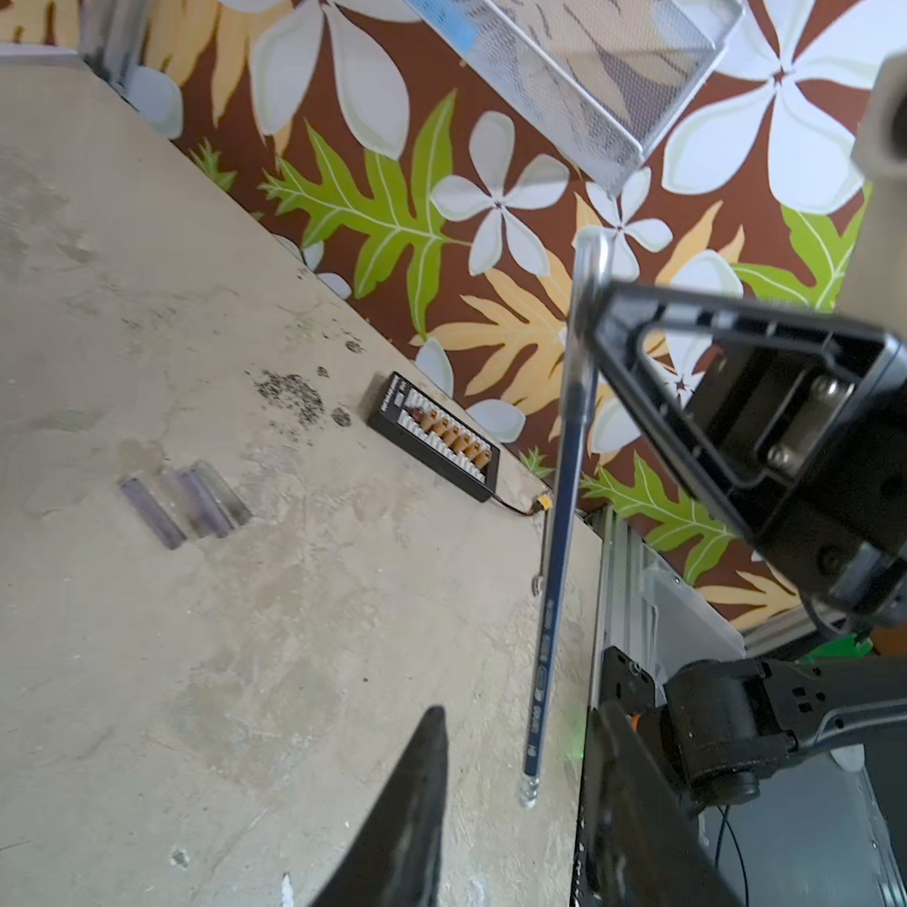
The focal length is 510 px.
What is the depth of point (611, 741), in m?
0.083
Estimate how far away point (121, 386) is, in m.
0.340
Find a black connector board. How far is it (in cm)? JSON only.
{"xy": [412, 420], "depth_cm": 49.4}
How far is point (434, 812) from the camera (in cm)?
7.9
